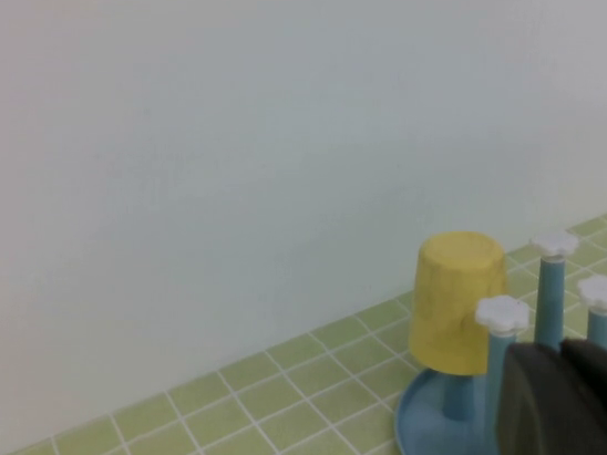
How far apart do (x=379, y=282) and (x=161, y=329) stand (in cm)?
22.2

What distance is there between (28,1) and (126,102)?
0.290ft

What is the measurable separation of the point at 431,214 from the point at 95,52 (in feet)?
1.169

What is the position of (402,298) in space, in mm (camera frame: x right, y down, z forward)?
(101, 72, 685)

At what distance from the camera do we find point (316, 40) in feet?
1.722

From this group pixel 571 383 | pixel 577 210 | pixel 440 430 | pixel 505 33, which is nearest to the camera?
pixel 571 383

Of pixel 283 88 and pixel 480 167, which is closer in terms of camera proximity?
pixel 283 88

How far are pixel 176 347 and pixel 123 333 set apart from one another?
0.167 feet

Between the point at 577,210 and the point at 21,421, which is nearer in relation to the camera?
the point at 21,421

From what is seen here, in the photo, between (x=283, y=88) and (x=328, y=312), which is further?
(x=328, y=312)

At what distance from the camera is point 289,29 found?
51.0 cm

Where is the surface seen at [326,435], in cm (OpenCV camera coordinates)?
(1.8, 16.2, 52.8)

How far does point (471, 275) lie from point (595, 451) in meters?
0.374

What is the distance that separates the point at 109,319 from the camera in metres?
0.533

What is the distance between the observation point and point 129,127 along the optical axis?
1.570ft

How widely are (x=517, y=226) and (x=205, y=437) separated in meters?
0.403

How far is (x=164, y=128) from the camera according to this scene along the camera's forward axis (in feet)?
1.614

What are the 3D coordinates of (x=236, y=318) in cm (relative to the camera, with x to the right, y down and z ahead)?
(-5.9, 8.1, 59.6)

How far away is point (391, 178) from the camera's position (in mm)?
621

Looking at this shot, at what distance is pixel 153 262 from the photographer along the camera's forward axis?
0.532 m

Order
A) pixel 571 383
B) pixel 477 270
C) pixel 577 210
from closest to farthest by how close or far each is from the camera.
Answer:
pixel 571 383
pixel 477 270
pixel 577 210

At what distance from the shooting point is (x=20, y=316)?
496 millimetres

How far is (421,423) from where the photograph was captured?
51.9 cm
